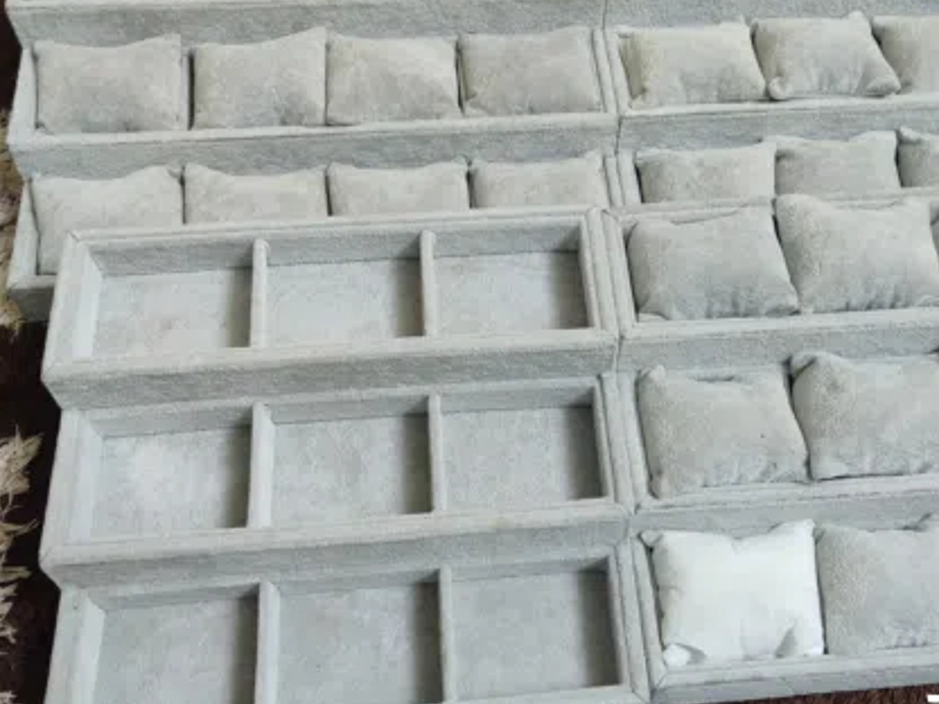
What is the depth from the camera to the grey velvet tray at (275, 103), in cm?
74.9
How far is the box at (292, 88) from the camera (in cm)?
74.9
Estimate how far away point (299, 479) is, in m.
0.58
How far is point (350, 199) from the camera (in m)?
0.71
